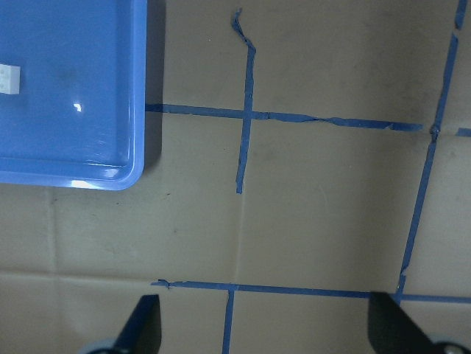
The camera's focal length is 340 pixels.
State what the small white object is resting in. The small white object is in the blue tray.
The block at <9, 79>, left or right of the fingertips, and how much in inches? left by 11.0 inches
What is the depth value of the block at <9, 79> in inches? roughly 15.6 inches
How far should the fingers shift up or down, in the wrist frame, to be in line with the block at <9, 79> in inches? up by 5.9 inches
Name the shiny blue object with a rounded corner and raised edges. a blue plastic tray
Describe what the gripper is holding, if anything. The gripper is not holding anything.
